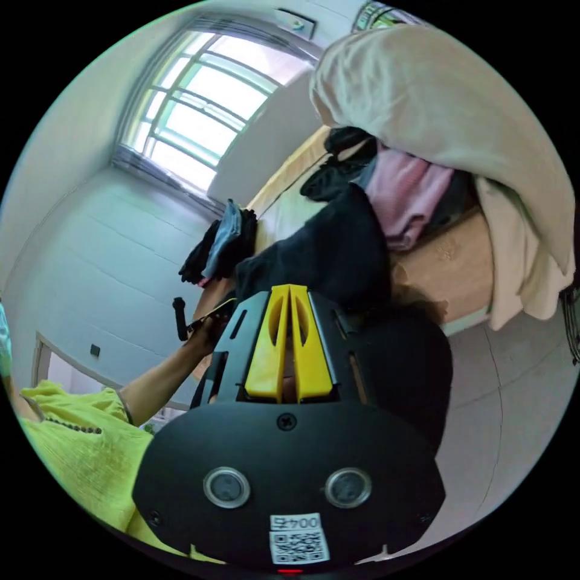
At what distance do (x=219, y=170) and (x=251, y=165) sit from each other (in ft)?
1.53

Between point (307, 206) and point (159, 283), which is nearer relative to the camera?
point (307, 206)

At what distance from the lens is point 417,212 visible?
12.4 cm

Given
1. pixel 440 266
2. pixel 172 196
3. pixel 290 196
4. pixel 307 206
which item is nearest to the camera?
pixel 440 266

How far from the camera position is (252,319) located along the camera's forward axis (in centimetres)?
8.9

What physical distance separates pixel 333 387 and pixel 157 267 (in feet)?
7.05

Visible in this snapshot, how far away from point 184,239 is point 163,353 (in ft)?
4.60

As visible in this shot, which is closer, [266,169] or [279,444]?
[279,444]

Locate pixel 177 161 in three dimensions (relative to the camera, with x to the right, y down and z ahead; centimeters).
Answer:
(-161.6, -189.3, 160.4)

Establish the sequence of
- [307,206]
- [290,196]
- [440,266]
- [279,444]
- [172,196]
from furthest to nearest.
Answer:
1. [172,196]
2. [290,196]
3. [307,206]
4. [440,266]
5. [279,444]

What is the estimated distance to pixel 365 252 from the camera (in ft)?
0.58

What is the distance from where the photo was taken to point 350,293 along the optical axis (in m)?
0.19

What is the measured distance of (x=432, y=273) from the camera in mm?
165

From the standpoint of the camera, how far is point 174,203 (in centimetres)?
185.6

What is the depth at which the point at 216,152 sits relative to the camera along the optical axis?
1612 millimetres

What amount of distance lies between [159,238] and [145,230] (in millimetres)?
219

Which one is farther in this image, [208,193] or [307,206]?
[208,193]

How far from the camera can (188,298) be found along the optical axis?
170.8 cm

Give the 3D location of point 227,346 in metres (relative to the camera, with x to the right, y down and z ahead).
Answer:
(-0.031, 0.024, 0.075)

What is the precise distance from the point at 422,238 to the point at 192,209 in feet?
9.01

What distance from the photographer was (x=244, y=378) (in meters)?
0.06

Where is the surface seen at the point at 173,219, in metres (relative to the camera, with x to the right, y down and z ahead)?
(-1.584, -1.016, 1.801)

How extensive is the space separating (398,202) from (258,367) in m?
0.24
